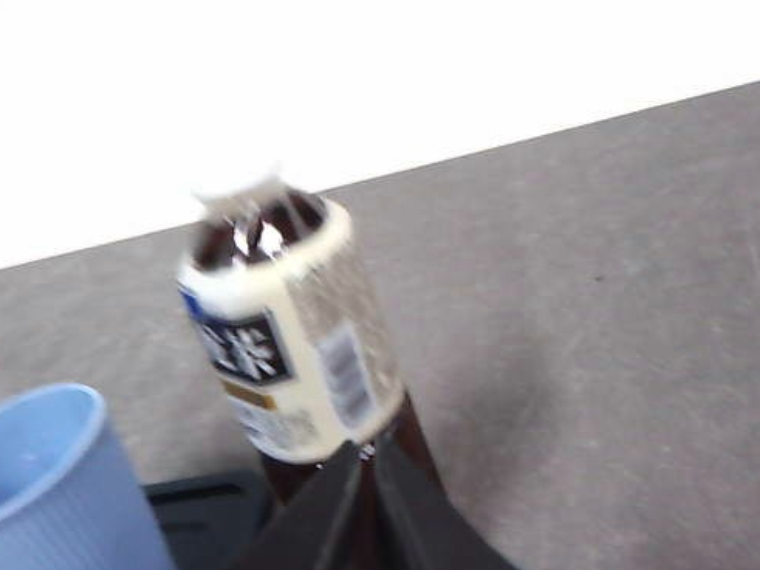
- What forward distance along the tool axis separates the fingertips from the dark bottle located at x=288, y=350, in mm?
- 98 millimeters
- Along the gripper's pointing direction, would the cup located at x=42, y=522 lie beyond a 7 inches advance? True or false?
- false
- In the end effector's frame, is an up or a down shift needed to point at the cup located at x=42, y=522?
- down
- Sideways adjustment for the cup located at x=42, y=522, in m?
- left 0.12 meters
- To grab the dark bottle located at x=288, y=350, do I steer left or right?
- left
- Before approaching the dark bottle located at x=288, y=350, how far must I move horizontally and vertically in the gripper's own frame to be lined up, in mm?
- left 25 millimeters; down 26 millimeters
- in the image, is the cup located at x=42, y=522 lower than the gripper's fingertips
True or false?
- true
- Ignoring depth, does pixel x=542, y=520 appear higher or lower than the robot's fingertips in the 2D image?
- lower
